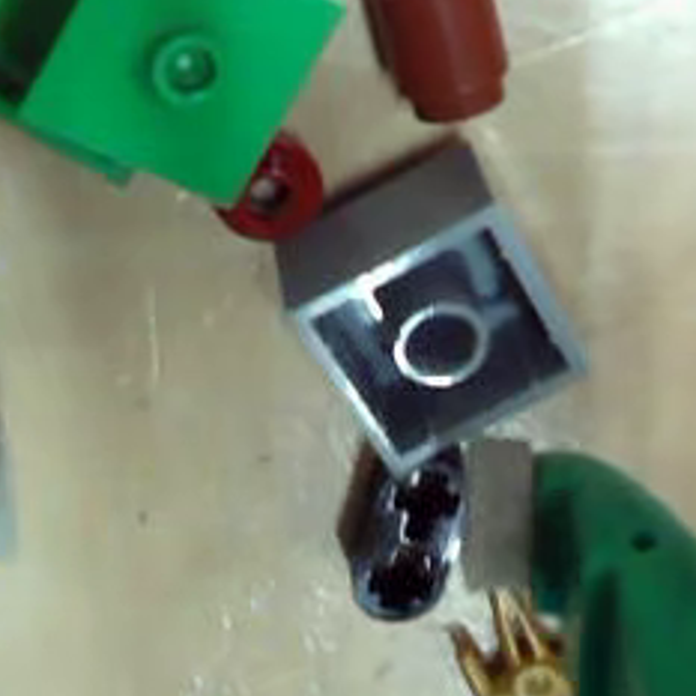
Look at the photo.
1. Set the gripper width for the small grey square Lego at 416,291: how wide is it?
Approximately 2.6 centimeters.
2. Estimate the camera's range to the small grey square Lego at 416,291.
Estimated at 11.8 centimeters.
